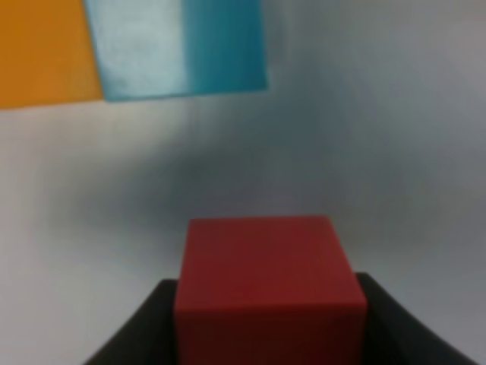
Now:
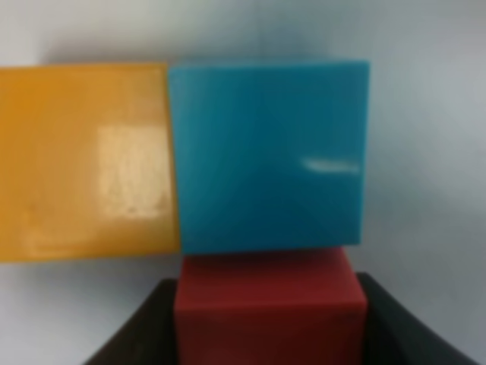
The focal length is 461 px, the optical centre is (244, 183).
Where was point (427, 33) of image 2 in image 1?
out of view
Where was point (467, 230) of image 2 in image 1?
[385, 96]
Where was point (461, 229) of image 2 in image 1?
[380, 95]
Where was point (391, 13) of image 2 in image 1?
out of view
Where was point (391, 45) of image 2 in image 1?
out of view
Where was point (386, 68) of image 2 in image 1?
out of view
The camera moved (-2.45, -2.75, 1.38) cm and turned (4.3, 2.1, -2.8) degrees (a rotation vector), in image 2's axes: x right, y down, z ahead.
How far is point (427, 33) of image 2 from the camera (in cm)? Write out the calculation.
Same point in image 1: out of view, so can't triangulate
Depth by eye ~ 12.4 cm
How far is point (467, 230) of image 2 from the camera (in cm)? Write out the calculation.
Same point in image 1: (385, 96)
Lens distortion: small
With the camera's turn undone = (385, 96) rotated by (-4.3, -2.1, 2.8) degrees = (368, 139)
Shift in x = 368 - 467 = -99 px
Pixels from centre = 368 - 244 = 124 px
Depth = (focal length * move right - pixels from centre * move ahead) / shift = (461 * (-2.45) - 124 * 1.38) / (-99) = (-1129.45 - 171.12) / (-99) = -1300.57 / (-99) = 13.1 cm
